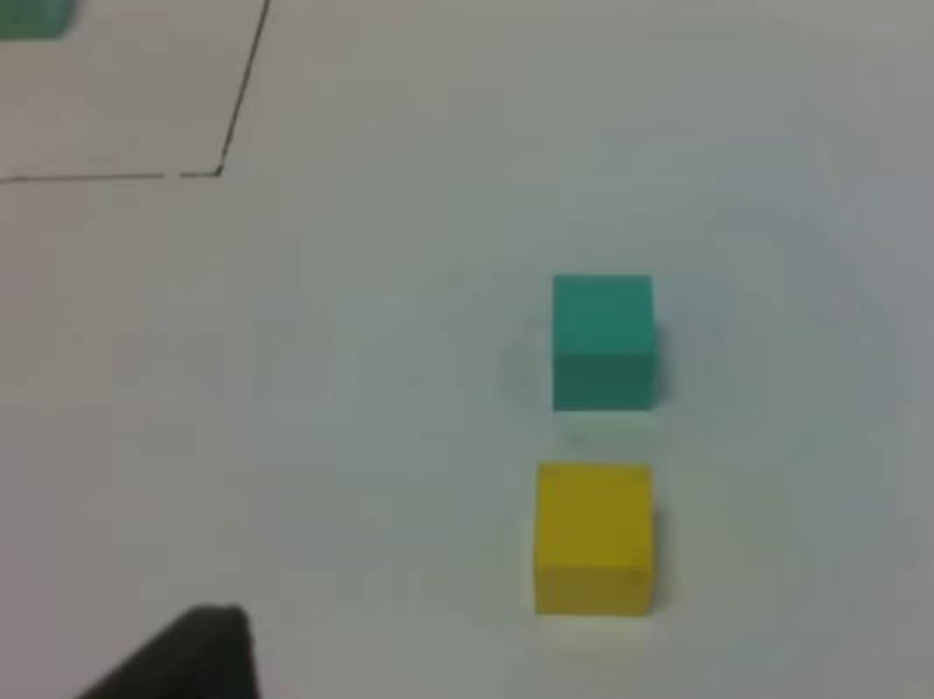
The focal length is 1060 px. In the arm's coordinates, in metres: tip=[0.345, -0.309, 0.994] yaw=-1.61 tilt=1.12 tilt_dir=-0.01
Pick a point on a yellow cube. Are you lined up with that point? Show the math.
Yellow cube: at (596, 538)
Where the gripper would land if lowered straight down: below the picture
Error right in the picture ~ 0.004 m
Error up in the picture ~ 0.139 m
Picture right, in the arm's axes = (cos(yaw), sin(yaw)) = (cos(-1.61), sin(-1.61)) = (-0.039, -0.999)
Picture up, in the arm's axes = (-sin(yaw), cos(yaw)) = (0.999, -0.039)
Move = error right * picture right + error up * picture up = 0.004 * (-0.039, -0.999) + 0.139 * (0.999, -0.039) = (0.139, -0.009) m
Target = tip + move = (0.345, -0.309) + (0.139, -0.009) = (0.484, -0.318) m
Length of the move = sqrt(0.139**2 + (-0.009)**2) = 0.139 m
Lined up (within 0.02 m)? 0.139 >= 0.02, so no
